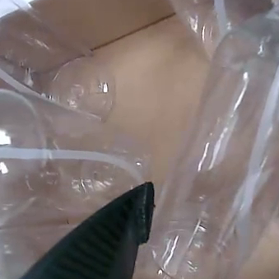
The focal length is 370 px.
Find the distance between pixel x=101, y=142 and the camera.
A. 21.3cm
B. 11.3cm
A
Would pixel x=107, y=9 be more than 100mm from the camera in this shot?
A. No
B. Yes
B
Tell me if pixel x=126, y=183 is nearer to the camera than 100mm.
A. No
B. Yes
A
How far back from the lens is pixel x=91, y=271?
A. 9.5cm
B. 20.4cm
A
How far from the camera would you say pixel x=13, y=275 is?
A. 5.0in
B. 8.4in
B
